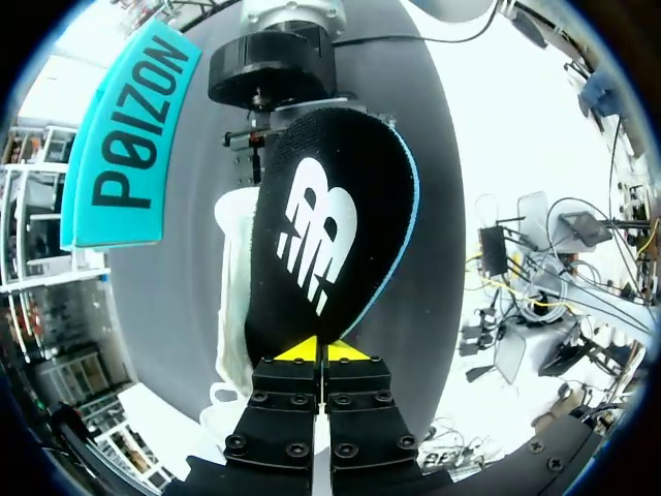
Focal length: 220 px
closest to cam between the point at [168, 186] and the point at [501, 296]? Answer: the point at [168, 186]
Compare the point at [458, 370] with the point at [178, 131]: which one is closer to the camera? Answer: the point at [178, 131]
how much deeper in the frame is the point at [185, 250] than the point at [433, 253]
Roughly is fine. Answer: about 7 centimetres
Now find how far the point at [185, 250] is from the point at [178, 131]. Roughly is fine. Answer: about 20 centimetres
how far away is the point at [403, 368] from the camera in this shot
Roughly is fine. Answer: about 20 centimetres
